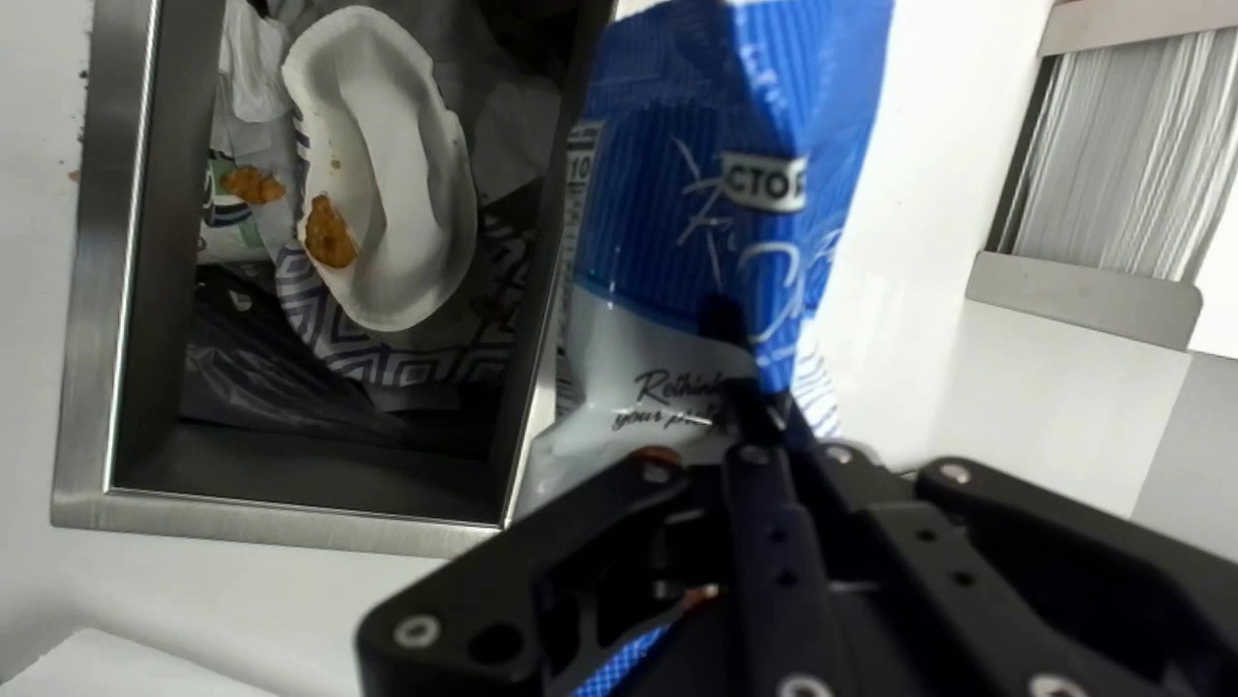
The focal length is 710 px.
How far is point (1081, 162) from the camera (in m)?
0.311
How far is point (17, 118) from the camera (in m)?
0.235
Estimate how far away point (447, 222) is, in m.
0.423
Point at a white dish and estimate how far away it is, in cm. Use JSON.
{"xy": [380, 134], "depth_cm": 37.4}
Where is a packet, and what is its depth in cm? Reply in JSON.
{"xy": [720, 134], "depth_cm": 12.9}
